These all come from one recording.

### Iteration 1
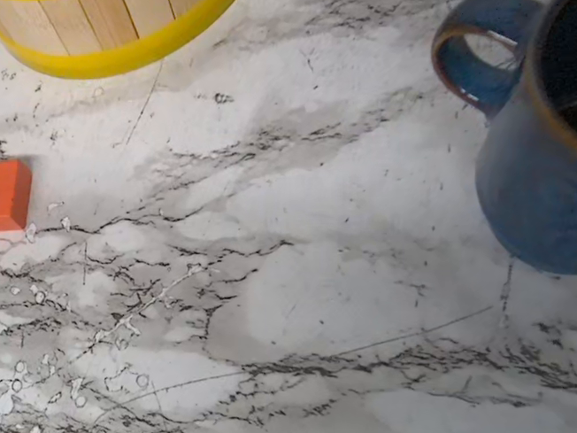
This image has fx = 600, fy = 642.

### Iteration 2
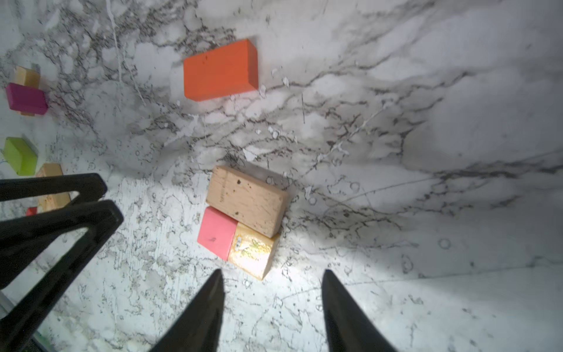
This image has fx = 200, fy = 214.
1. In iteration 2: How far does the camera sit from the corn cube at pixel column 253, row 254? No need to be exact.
14 cm
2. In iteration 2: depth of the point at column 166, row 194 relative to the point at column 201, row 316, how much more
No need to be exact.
12 cm

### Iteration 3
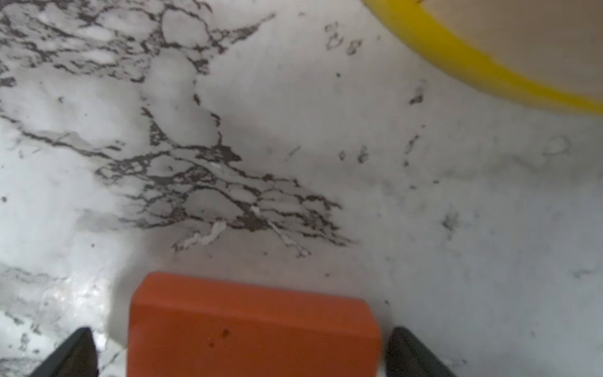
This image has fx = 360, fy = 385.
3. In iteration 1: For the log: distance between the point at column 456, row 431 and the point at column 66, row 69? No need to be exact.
23 cm
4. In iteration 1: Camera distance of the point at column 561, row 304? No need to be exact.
24 cm
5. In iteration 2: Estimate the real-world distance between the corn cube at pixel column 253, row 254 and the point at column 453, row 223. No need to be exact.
12 cm
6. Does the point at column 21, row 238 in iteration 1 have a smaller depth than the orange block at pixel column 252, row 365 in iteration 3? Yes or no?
no
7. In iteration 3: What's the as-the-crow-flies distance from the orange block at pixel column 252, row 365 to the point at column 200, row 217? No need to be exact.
4 cm
